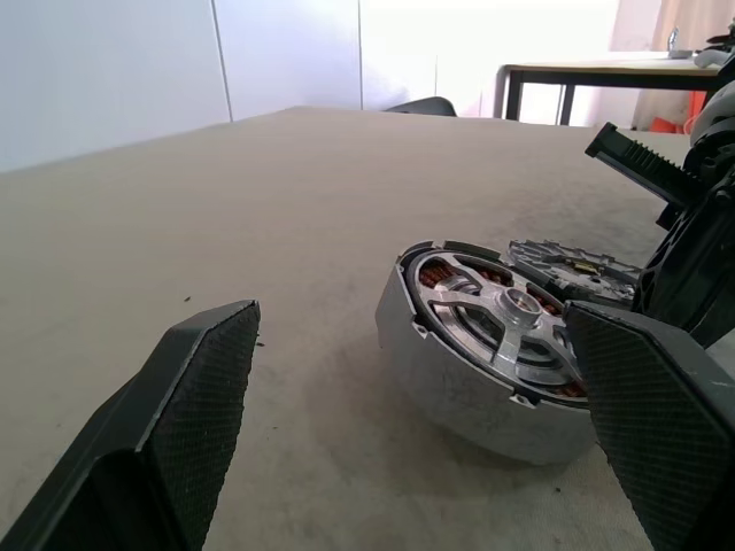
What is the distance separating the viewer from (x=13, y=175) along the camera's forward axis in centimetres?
49.4

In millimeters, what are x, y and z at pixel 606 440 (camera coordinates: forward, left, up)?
(85, -46, -30)

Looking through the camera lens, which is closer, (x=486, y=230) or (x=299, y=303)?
(x=299, y=303)

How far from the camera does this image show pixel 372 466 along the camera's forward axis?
144 mm

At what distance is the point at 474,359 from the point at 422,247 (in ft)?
0.214

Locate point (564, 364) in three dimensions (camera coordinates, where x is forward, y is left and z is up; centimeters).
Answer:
(13.1, -5.7, -2.4)

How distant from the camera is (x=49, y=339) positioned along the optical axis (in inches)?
8.33

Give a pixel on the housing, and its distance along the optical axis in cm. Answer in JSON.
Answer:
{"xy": [459, 380], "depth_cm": 12.2}

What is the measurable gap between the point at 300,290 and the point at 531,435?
15.3cm

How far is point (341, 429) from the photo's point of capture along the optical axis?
15.8 centimetres

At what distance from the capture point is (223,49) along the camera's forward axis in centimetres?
71.2

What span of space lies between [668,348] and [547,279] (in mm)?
105

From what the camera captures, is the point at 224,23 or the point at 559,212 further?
the point at 224,23

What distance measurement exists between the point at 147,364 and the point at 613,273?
17.3cm

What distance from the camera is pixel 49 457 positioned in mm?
152

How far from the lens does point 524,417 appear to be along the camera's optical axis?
0.379ft

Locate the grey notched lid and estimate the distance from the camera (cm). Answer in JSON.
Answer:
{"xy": [571, 268], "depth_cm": 18.3}

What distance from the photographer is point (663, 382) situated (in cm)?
6.9
